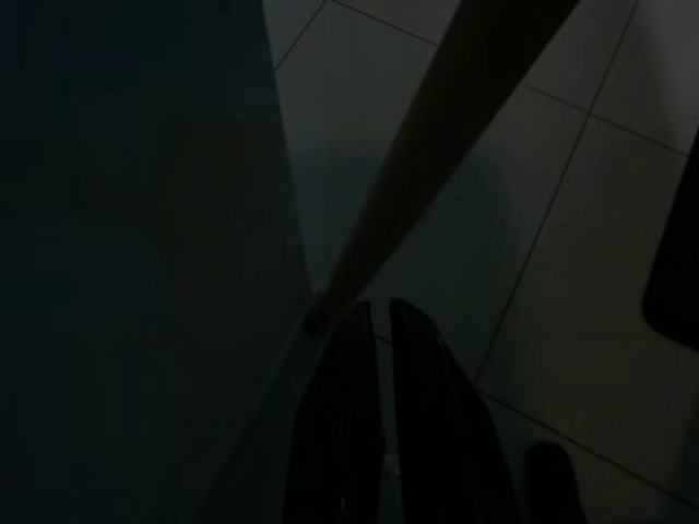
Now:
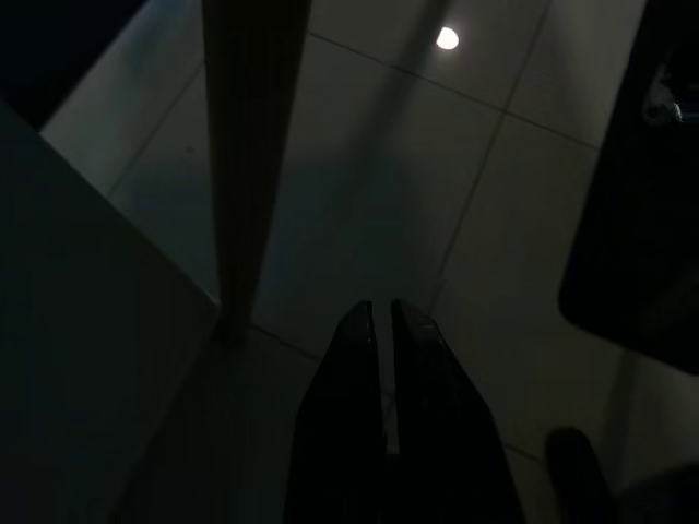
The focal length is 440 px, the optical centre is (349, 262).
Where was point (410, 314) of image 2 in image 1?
on the gripper
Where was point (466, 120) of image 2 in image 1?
[552, 121]
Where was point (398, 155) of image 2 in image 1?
[484, 152]
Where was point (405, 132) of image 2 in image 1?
[492, 130]
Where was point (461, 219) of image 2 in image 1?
[545, 218]
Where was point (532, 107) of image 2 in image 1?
[619, 110]
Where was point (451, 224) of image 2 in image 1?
[535, 222]
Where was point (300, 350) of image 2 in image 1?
[387, 335]
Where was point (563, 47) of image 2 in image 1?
[653, 51]
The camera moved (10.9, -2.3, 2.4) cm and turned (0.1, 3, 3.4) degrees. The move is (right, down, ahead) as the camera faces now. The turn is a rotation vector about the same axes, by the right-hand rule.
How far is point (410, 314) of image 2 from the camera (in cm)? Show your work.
Same point in image 1: it moves with the camera, so can't triangulate
Depth ≈ 9.2 cm
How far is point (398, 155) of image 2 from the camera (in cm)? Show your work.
Same point in image 1: (484, 152)
Lens distortion: small
Without the rotation = (484, 152) rotated by (-0.1, -3, -3.4) degrees = (453, 147)
Parallax in x = 453 − 398 = 55 px
Pixels from centre = 453 − 349 = 104 px
Depth = (focal length × move right − pixels from centre × move ahead) ÷ parallax = (440 × 10.9 − 104 × 2.4) ÷ 55 = (4796 − 249.6) ÷ 55 = 4546.4 ÷ 55 = 82.7 cm
